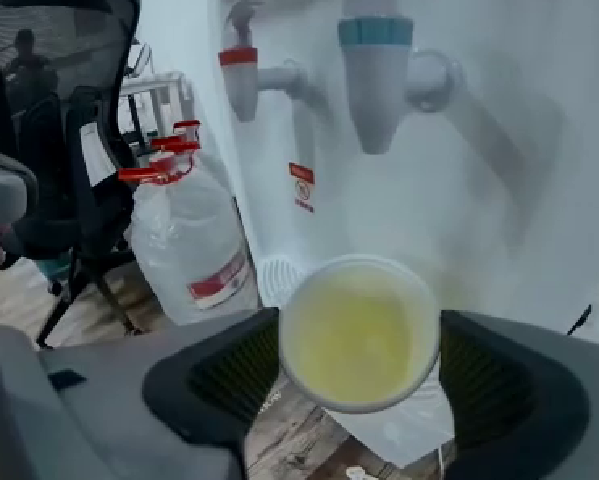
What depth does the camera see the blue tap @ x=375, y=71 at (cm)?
6.0 cm
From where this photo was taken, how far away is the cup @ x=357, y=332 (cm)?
10.9 cm
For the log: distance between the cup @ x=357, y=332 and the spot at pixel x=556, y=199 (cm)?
9.7 cm
